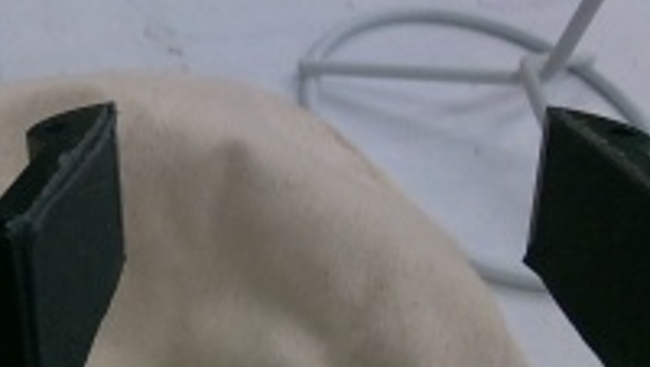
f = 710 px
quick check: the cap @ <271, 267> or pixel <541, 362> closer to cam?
The cap @ <271, 267> is the nearer one.
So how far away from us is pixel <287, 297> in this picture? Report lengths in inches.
5.7 in, roughly.
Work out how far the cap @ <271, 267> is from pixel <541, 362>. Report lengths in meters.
Straight line: 0.091 m.
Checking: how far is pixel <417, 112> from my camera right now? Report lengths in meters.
Around 0.258 m.
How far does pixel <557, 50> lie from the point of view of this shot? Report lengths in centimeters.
Approximately 24.6 cm.
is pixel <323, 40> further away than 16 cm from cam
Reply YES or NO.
YES.
